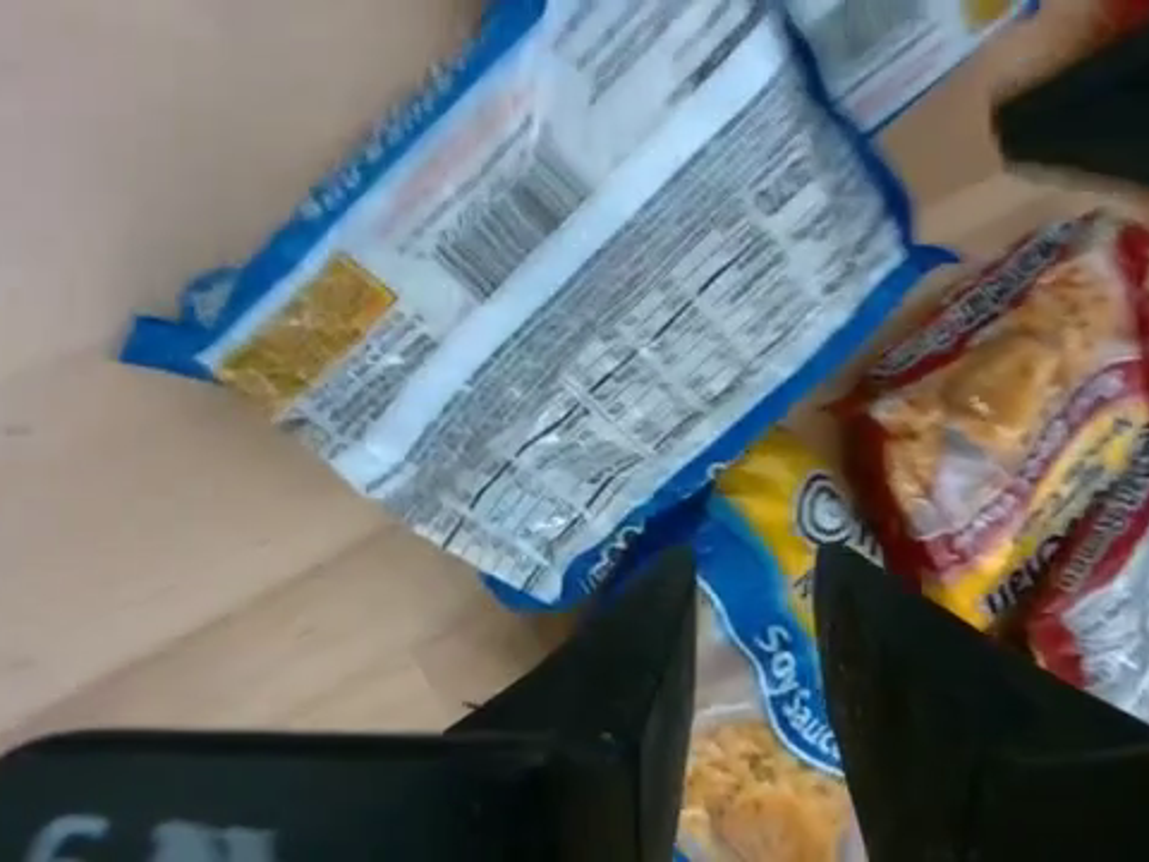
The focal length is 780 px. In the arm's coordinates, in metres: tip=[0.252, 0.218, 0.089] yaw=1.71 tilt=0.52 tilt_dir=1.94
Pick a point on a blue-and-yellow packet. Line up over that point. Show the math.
Blue-and-yellow packet: pixel (750, 719)
Spot straight below the gripper: (567, 458)
Error right in the image ≈ 0.044 m
Error up in the image ≈ -0.074 m
Image right, in the arm's axes = (cos(yaw), sin(yaw)) = (cos(1.71), sin(1.71)) = (-0.139, 0.990)
Image up, in the arm's axes = (-sin(yaw), cos(yaw)) = (-0.990, -0.139)
Move = error right × image right + error up × image up = 0.044 × (-0.139, 0.990) + (-0.074) × (-0.990, -0.139) = (0.067, 0.054) m
Target = tip + move = (0.252, 0.218) + (0.067, 0.054) = (0.319, 0.272) m
Length of the move = √(0.067² + 0.054²) = 0.086 m
Already lined up (within 0.02 m)? 0.086 ≥ 0.02, so no
